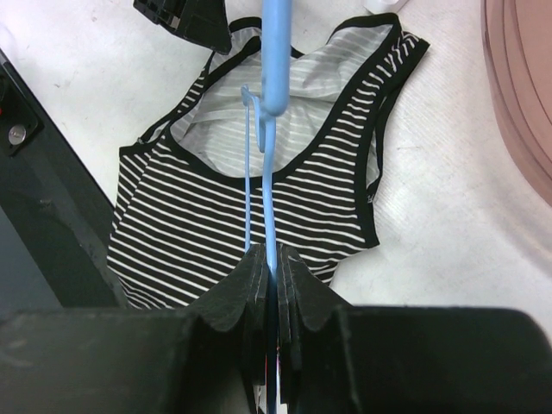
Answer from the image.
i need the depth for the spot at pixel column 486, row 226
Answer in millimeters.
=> around 321 mm
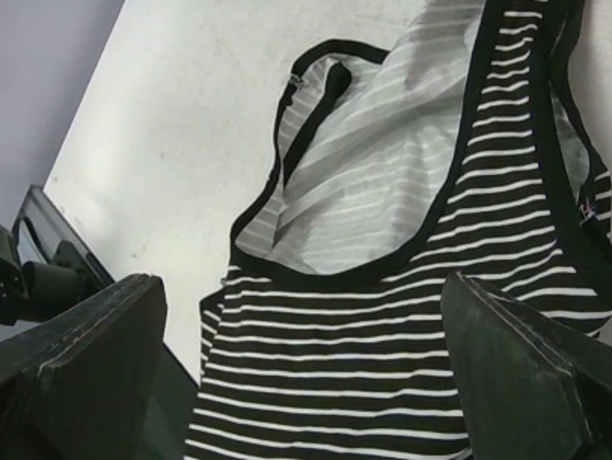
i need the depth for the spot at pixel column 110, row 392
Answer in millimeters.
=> around 113 mm
